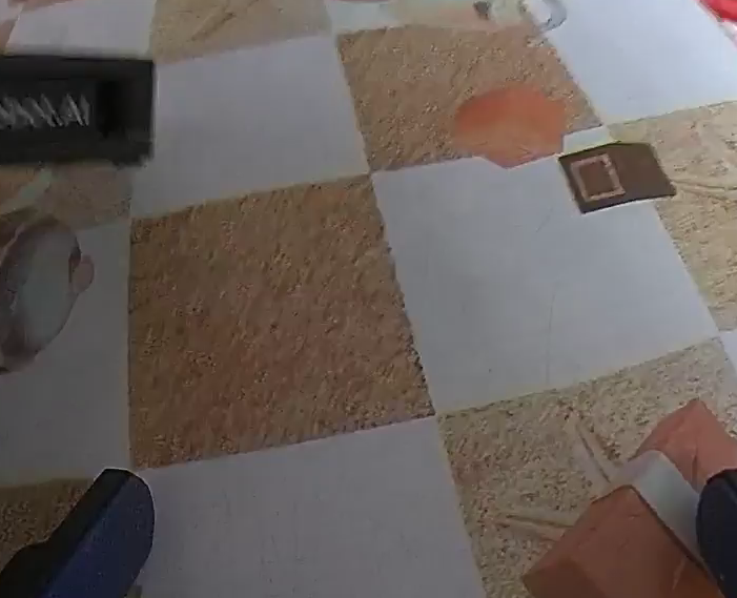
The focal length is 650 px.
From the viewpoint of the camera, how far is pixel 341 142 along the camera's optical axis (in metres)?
0.168

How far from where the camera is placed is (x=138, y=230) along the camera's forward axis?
156mm

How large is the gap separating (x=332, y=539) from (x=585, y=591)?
0.153 feet

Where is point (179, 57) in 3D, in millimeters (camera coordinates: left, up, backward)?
(64, 79, -197)

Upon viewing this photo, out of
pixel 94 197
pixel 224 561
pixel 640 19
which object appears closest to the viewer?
pixel 224 561

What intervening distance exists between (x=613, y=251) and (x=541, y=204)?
2.1 cm

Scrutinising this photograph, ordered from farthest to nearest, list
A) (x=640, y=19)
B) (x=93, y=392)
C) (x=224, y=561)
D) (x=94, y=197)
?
(x=640, y=19) → (x=94, y=197) → (x=93, y=392) → (x=224, y=561)

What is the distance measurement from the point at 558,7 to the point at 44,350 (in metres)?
0.184

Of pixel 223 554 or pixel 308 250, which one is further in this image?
pixel 308 250

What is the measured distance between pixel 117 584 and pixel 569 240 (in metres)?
0.117

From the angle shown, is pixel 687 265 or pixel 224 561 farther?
pixel 687 265

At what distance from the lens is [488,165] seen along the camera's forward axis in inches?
6.20

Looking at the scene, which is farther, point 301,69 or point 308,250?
point 301,69

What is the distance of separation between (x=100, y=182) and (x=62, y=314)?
1.70 inches

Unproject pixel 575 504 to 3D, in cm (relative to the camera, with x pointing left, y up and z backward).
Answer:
(-3.8, -3.8, -11.0)

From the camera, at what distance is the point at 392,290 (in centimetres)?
14.1

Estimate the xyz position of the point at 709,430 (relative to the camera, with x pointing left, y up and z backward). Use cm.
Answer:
(-6.7, -2.6, -11.3)

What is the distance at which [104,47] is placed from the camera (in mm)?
205

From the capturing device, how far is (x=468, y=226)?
148 millimetres

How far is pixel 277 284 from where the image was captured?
0.475 ft

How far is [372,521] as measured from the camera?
0.114m

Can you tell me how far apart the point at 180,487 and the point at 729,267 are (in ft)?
0.420

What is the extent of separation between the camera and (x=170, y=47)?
20.2cm
